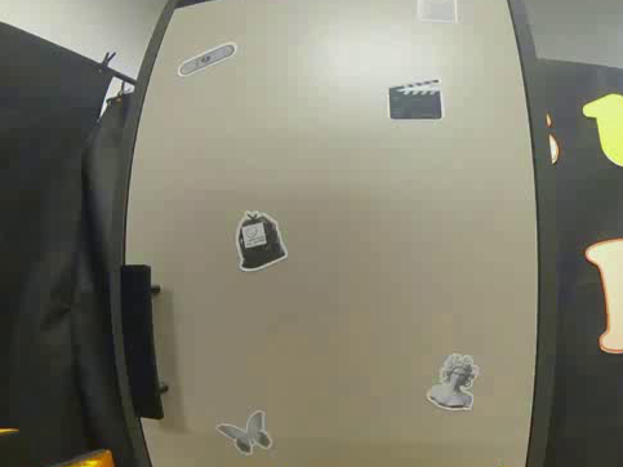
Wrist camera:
I'm trying to figure out if pixel (613, 200) or pixel (394, 116) is closer to the camera. Which?
Should be pixel (394, 116).
So how far away from us is pixel (593, 127) in this picture in mm?
Roughly 1066 millimetres.
How much is the distance from pixel (226, 254) to pixel (613, 200) in mm?
Just about 1114 millimetres.
